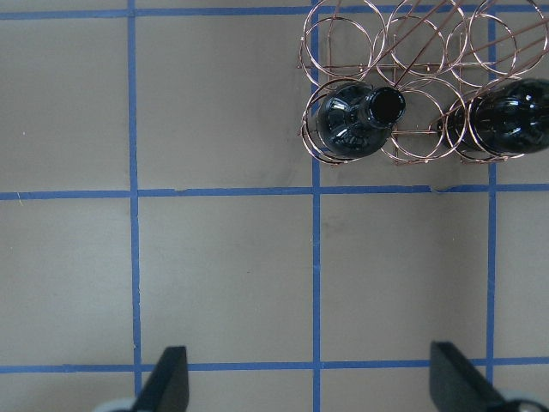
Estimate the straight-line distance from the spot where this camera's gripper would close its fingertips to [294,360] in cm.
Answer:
41.3

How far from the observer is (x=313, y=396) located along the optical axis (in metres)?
0.545

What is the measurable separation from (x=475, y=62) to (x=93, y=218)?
21.71 inches

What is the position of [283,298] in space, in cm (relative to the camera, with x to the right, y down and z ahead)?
(1.0, 12.5, 54.0)

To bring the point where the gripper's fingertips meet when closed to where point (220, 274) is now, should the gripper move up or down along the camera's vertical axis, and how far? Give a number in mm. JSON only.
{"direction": "down", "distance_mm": 34}

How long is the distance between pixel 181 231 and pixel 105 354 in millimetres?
199

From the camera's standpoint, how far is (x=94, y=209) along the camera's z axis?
0.535 m

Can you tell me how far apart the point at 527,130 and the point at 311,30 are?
0.293 meters

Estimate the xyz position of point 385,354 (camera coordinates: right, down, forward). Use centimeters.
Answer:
(14.9, 20.3, 54.3)

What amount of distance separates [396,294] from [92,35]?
53.4cm

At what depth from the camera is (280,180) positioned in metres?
0.534

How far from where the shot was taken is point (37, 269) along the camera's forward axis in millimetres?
539

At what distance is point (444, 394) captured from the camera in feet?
0.433

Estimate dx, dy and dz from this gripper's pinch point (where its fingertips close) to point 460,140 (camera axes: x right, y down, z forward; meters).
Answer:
(0.188, -0.129, 0.274)

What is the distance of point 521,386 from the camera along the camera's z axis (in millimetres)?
545

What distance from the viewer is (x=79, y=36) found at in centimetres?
52.7

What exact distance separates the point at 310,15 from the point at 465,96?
0.230 meters

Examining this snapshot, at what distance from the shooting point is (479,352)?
1.782 ft

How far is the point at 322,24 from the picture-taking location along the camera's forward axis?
0.527 metres

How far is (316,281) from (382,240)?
0.341 ft

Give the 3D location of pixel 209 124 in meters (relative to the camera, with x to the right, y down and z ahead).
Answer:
(-0.089, -0.109, 0.531)

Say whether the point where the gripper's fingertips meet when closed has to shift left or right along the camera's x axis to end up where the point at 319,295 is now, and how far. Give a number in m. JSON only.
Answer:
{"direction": "right", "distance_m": 0.047}
